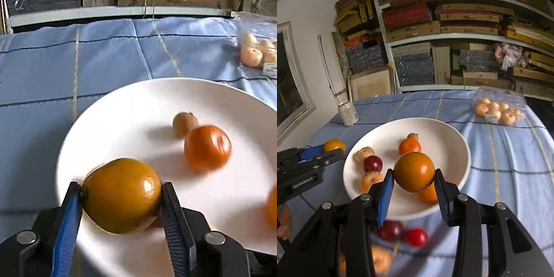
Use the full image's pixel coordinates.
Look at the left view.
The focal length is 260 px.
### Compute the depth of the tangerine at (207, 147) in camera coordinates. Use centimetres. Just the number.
22.4

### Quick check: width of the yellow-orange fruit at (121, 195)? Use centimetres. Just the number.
3.5

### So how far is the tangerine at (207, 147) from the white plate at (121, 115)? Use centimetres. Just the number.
10.5

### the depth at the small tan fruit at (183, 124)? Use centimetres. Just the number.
27.1

